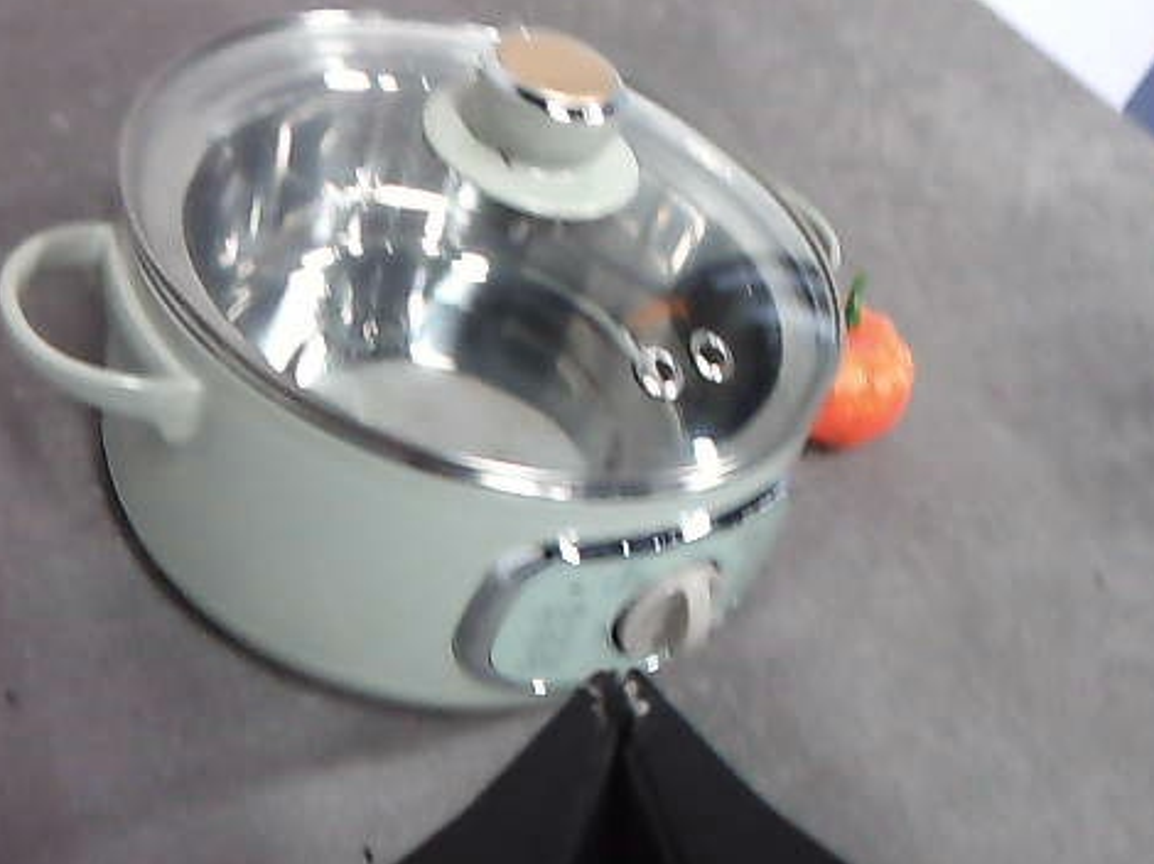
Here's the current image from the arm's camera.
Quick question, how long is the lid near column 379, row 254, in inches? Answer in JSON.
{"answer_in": 9.5}
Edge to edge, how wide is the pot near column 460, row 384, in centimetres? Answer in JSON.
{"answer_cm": 24.4}
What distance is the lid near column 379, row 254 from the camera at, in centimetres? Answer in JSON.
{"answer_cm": 45.4}
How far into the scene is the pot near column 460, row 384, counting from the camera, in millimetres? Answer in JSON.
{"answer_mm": 498}
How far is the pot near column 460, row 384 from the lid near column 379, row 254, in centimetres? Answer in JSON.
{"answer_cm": 7.1}
